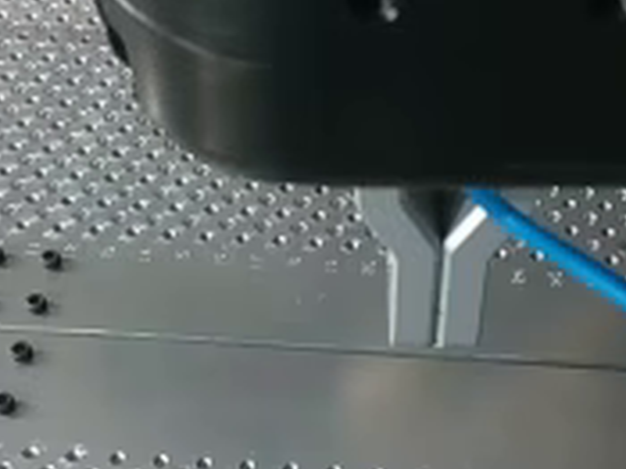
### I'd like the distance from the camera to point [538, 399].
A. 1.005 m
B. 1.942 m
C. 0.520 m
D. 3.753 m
C. 0.520 m

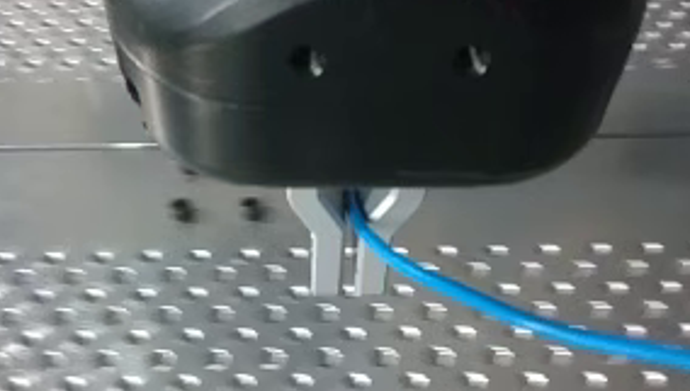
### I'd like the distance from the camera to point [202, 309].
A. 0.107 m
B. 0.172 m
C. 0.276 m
C. 0.276 m

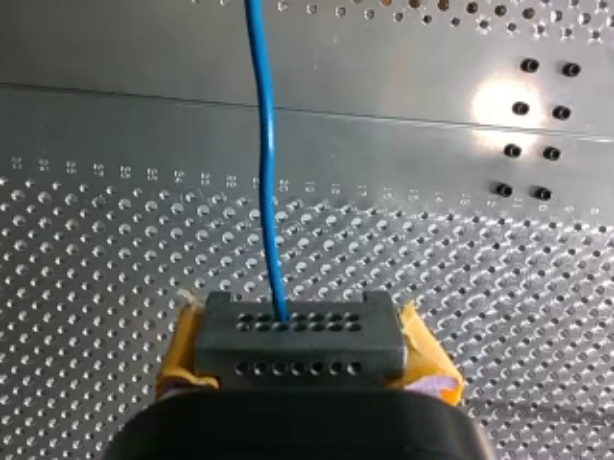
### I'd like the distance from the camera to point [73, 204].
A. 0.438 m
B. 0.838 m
A. 0.438 m

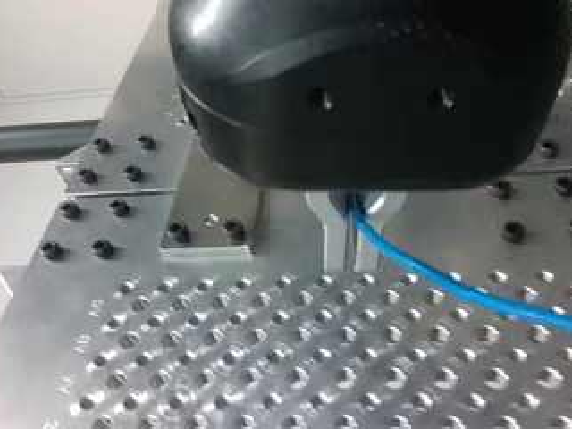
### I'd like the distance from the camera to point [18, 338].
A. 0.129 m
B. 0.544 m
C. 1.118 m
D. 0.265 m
D. 0.265 m

